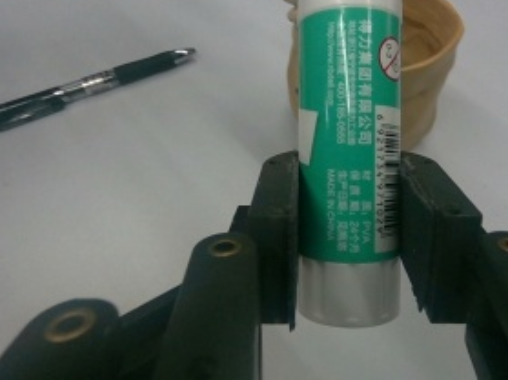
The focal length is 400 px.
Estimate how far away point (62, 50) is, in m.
0.283
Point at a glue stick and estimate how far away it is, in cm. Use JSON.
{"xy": [348, 2], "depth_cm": 7.8}
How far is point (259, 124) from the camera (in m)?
0.241
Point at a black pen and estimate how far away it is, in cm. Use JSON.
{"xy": [2, 117], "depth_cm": 23.5}
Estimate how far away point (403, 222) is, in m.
0.082
